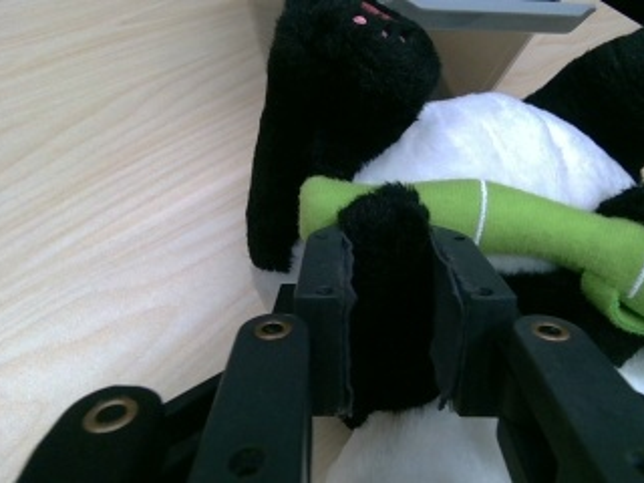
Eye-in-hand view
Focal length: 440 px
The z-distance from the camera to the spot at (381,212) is 9cm.
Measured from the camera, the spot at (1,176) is 22cm away.
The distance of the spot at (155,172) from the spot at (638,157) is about 22cm.
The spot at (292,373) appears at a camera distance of 6cm.
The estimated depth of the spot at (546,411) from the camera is 6cm.
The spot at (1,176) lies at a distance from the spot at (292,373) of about 22cm.
